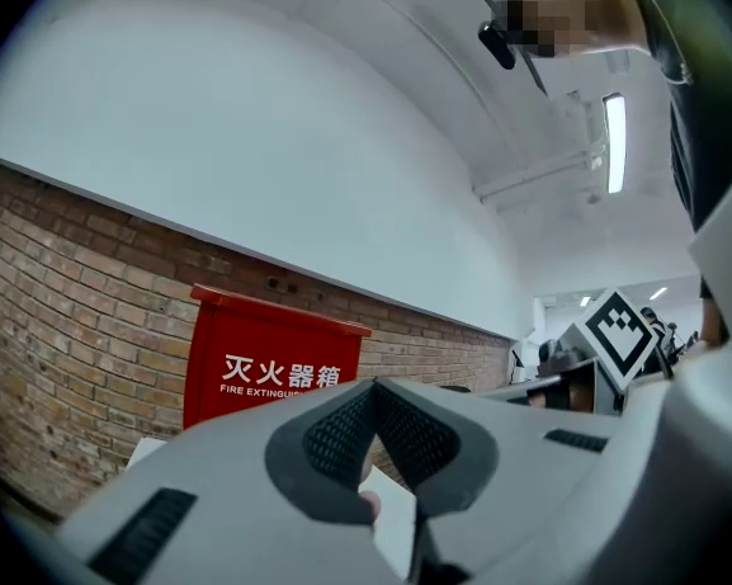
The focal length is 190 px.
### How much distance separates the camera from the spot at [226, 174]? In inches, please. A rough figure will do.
18in

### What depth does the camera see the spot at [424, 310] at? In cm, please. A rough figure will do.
98cm

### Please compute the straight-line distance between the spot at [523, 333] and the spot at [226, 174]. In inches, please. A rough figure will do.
143in

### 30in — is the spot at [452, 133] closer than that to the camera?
nope

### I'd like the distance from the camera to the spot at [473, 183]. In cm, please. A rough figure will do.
171cm

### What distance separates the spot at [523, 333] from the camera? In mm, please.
2435mm

